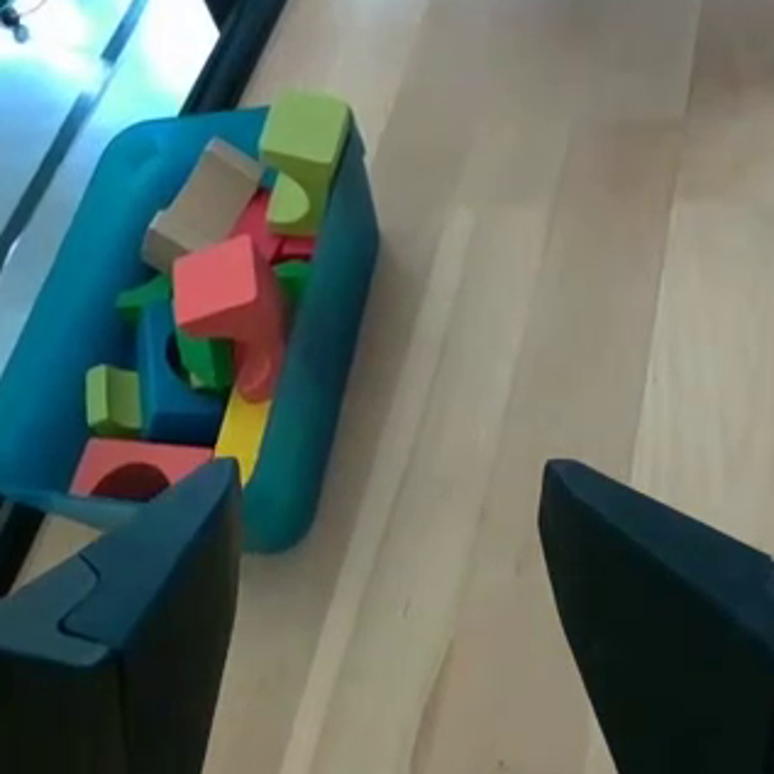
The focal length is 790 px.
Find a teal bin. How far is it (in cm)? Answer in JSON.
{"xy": [25, 452], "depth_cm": 32.0}
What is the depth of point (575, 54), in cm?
38.7
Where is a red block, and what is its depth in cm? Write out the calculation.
Pixel: (225, 282)
Opposite edges: (202, 336), (282, 305)
Span in the image = √((282 − 202)² + (336 − 305)²) = 86 px
True span ≈ 2.9 cm
Depth = focal length × true span ÷ span in the image = 790 × 2.9 ÷ 86 = 26.6 cm
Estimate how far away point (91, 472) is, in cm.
32.1
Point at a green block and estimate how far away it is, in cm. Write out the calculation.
Pixel: (111, 382)
Opposite edges: (113, 367), (113, 435)
Span in the image = 435 − 367 = 68 px
True span ≈ 3.0 cm
Depth = focal length × true span ÷ span in the image = 790 × 3.0 ÷ 68 = 34.9 cm
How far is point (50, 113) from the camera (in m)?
2.199
